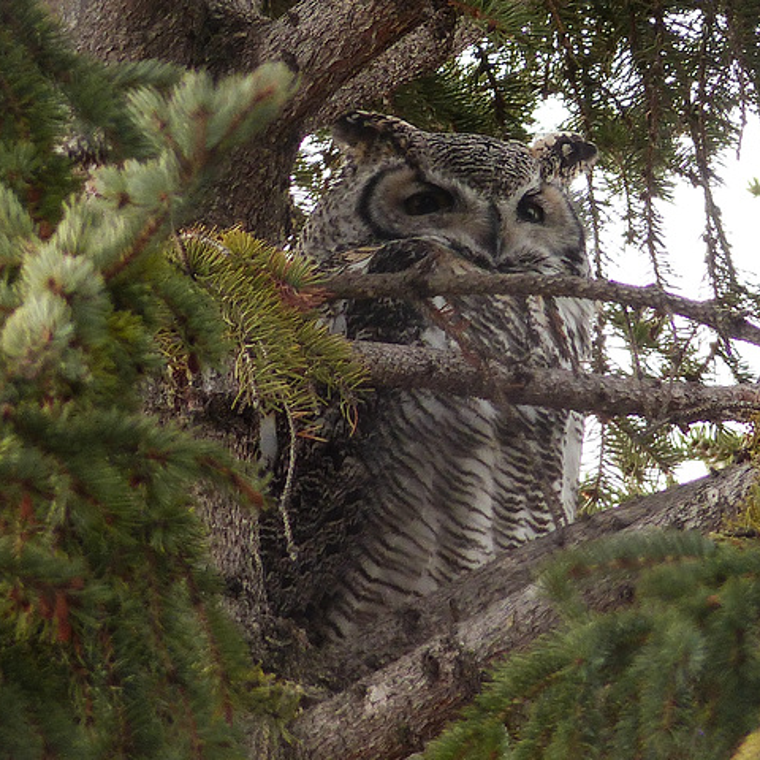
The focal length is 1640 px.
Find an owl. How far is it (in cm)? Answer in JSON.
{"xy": [425, 440], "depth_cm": 127.7}
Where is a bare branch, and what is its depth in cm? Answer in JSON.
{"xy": [589, 288], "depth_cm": 99.9}
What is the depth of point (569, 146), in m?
1.46
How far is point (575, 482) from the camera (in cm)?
140.3
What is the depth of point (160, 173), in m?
0.77
